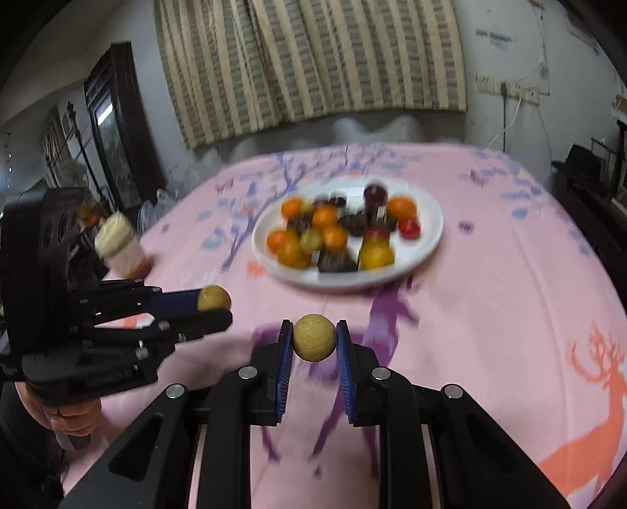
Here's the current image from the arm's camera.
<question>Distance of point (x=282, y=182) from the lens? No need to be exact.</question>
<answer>About 52 centimetres</answer>
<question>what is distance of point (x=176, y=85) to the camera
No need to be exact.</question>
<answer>About 87 centimetres</answer>
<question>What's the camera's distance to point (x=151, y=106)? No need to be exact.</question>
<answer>About 104 centimetres</answer>
